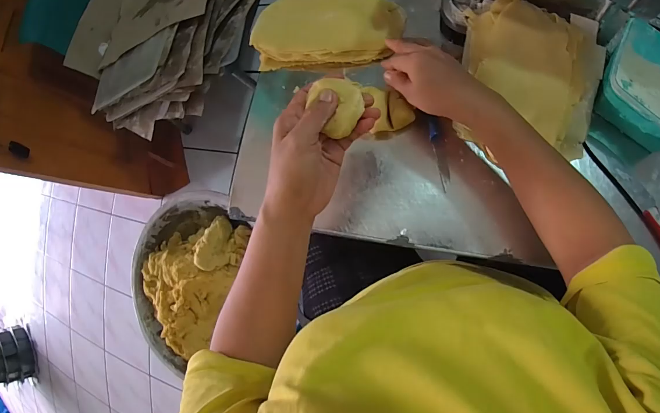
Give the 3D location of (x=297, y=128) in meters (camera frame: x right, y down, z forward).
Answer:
(-0.028, -0.064, 0.292)

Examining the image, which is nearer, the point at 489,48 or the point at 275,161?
the point at 275,161

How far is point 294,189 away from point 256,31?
284mm

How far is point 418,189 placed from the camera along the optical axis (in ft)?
1.355

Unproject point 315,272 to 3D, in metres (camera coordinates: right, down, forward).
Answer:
(-0.023, 0.098, 0.532)

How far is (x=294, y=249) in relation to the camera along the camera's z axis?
0.322 metres

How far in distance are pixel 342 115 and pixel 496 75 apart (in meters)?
0.191

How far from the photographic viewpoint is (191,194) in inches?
28.13

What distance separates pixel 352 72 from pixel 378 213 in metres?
0.191

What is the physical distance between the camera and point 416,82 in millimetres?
336

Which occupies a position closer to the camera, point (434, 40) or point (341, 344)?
point (341, 344)

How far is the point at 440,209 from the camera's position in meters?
0.405

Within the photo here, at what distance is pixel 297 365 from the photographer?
22.4 cm

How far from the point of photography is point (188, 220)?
0.779m

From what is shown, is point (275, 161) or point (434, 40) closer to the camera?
point (275, 161)

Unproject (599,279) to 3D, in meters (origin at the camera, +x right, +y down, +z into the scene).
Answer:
(0.214, 0.057, 0.223)

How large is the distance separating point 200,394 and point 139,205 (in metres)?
1.194

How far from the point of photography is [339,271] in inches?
20.45

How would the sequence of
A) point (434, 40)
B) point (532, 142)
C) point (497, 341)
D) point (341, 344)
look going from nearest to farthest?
point (497, 341), point (341, 344), point (532, 142), point (434, 40)

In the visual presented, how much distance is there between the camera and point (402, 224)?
0.411 meters

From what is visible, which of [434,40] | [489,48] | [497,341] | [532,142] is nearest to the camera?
[497,341]

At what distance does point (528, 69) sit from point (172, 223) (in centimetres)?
73.6

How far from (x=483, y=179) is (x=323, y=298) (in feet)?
0.929
